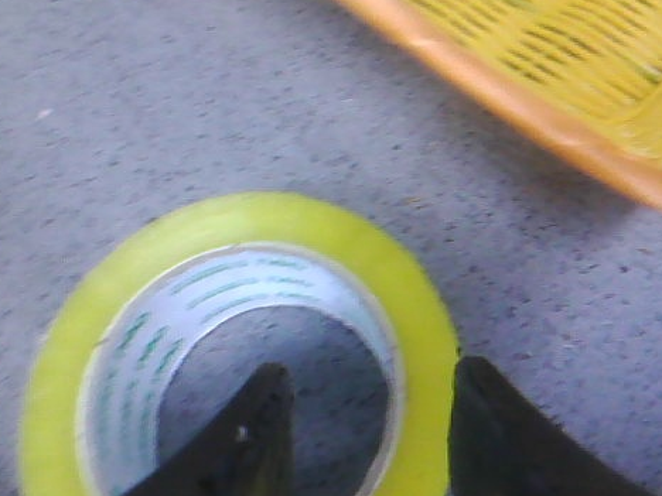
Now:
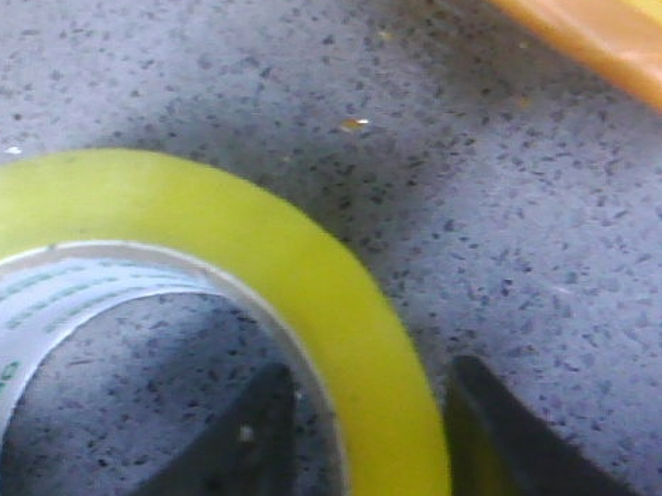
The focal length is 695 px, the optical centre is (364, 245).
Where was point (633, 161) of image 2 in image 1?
[601, 232]
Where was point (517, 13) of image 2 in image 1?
[508, 123]
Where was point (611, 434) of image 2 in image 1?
[584, 416]
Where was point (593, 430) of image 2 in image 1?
[571, 412]
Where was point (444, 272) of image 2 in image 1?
[469, 299]
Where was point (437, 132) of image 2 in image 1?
[467, 207]
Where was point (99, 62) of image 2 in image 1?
[246, 156]
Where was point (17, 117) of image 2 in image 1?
[188, 189]
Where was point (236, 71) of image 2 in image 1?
[334, 164]
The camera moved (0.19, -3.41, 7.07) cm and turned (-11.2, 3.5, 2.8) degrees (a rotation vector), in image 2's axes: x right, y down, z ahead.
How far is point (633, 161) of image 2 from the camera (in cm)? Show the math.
In image 1: (601, 232)
Lens distortion: small
Without the rotation = (601, 232) rotated by (11.2, -3.5, -2.8) degrees = (555, 85)
Parallax in x = 555 - 633 = -78 px
Pixels from centre = 555 - 364 = 191 px
Depth = (focal length * move right - pixels from centre * move ahead) / parallax = (695 * 0.19 - 191 * 7.07) / (-78) = (132.05 - 1350.37) / (-78) = -1218.32 / (-78) = 15.6 cm
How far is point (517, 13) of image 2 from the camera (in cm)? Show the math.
In image 1: (508, 123)
Lens distortion: small
Without the rotation = (508, 123) rotated by (11.2, -3.5, -2.8) degrees = (461, -28)
Parallax in x = 461 - 517 = -56 px
Pixels from centre = 461 - 364 = 97 px
Depth = (focal length * move right - pixels from centre * move ahead) / parallax = (695 * 0.19 - 97 * 7.07) / (-56) = (132.05 - 685.79) / (-56) = -553.74 / (-56) = 9.9 cm
